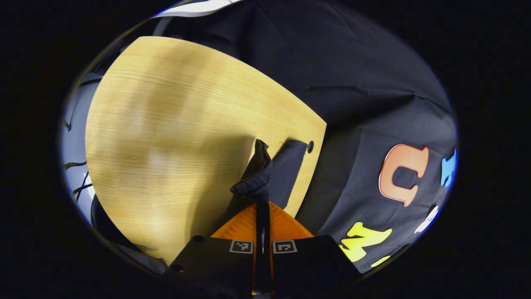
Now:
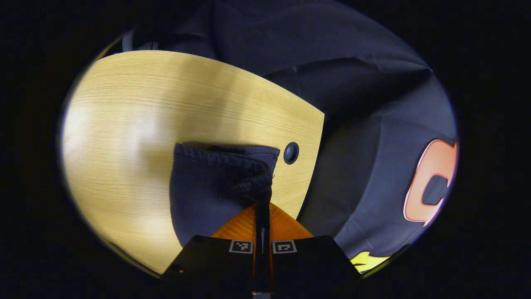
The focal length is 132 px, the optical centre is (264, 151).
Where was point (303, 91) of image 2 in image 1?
[311, 104]
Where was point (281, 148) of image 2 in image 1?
[306, 144]
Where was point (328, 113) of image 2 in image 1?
[327, 122]
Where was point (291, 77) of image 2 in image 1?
[304, 93]
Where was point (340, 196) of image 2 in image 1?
[336, 176]
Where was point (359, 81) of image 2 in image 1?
[352, 103]
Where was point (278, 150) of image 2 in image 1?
[306, 145]
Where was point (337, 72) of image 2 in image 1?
[338, 95]
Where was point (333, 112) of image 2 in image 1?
[331, 121]
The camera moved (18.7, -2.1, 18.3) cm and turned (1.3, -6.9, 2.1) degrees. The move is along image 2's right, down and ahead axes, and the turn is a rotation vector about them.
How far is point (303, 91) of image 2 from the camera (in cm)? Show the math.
In image 1: (311, 104)
Lens distortion: too large to triangulate
Estimated depth ~ 51.2 cm
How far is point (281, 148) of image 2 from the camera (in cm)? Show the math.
In image 1: (306, 144)
Lens distortion: small
Corrected for the turn = (306, 144) rotated by (-1.3, 6.9, -2.1) degrees = (324, 145)
Disparity in x = 324 - 281 = 43 px
Pixels from centre = 324 - 264 = 60 px
Depth = (focal length * move right - pixels from centre * move ahead) / disparity = (132 * 18.7 - 60 * 18.3) / 43 = (2468.4 - 1098) / 43 = 1370.4 / 43 = 31.9 cm
